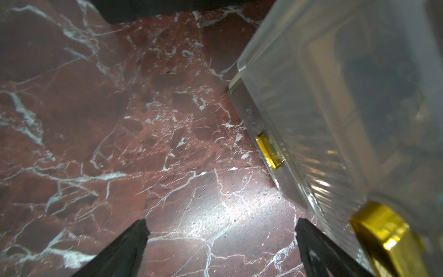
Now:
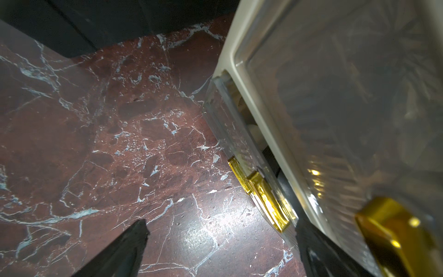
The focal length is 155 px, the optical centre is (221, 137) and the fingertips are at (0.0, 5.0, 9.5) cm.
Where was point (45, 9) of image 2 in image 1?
out of view
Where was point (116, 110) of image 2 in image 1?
[149, 80]
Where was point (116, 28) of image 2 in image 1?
out of view
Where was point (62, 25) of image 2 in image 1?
out of view
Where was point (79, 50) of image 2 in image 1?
[123, 17]
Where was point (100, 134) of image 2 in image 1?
[133, 101]
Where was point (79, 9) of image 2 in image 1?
out of view
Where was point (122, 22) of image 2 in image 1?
out of view
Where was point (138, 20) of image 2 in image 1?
out of view
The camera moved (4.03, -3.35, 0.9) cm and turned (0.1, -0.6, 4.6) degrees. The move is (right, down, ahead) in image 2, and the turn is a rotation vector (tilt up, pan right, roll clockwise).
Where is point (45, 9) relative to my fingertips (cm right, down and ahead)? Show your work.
Same point in image 1: out of view, so can't triangulate
Depth by eye ≈ 13.0 cm
Right of the camera ≈ -14.8 cm
Down from the camera ≈ -10.1 cm
Offset = (right, down, depth) − fingertips = (-14.8, -10.1, 13.0) − (0.0, 5.0, 9.5) = (-14.8, -15.1, 3.5) cm
Is that point where the fingertips would close? no
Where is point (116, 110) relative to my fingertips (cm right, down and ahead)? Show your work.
Same point in image 1: (149, 80)
Lens distortion: small
Corrected for the turn = (149, 80) rotated by (-0.1, 0.6, -4.6) degrees = (147, 86)
Parallax in x = 147 − 116 = 31 px
Pixels from centre = 147 − 221 = -74 px
Depth = (focal length × move right − pixels from centre × move ahead) / parallax = (155 × 4.03 − (-74) × 0.9) / 31 = (624.65 − (-66.6)) / 31 = 691.25 / 31 = 22.3 cm
Right of the camera ≈ -15.1 cm
Down from the camera ≈ -3.7 cm
Offset = (right, down, depth) − fingertips = (-15.1, -3.7, 22.3) − (0.0, 5.0, 9.5) = (-15.1, -8.7, 12.8) cm
Is that point where the fingertips would close? no
